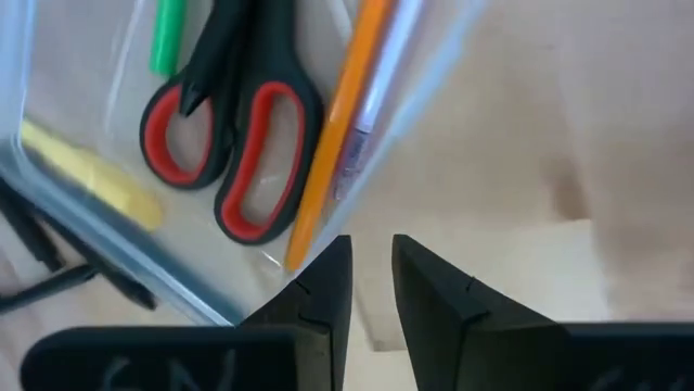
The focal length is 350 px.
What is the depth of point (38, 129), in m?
0.180
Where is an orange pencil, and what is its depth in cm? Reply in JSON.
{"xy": [299, 243], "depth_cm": 14.3}
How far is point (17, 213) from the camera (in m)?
0.199
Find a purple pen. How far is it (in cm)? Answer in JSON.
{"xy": [401, 22], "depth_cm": 10.9}
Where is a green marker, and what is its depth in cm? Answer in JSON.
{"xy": [169, 22], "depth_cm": 13.5}
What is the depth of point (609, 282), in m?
0.114
